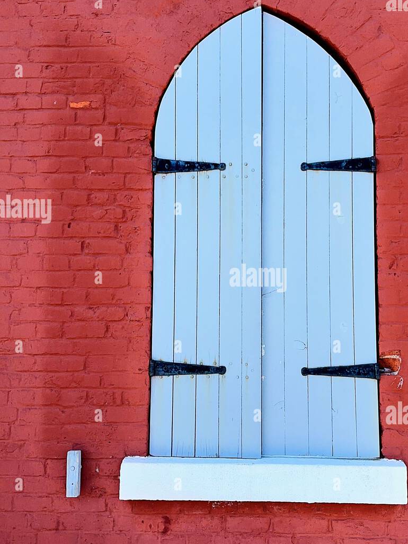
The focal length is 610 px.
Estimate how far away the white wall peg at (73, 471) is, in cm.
280.5
